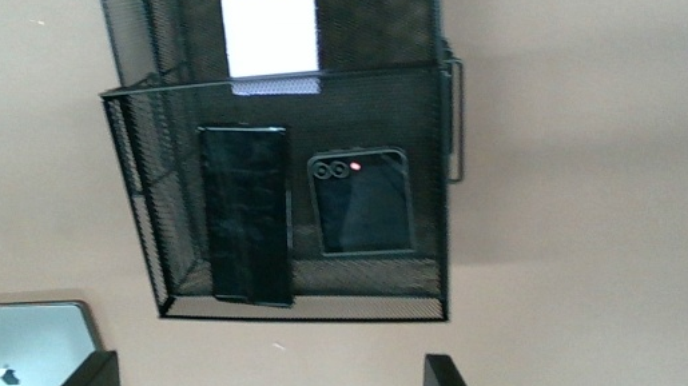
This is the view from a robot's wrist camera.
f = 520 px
(1) How wide is the long phone at (243, 231), for grasping purposes? Round it.
Solution: Approx. 7 centimetres.
(2) Say the depth of the squarish phone at (361, 201). Round it.
Solution: Approx. 39 centimetres.
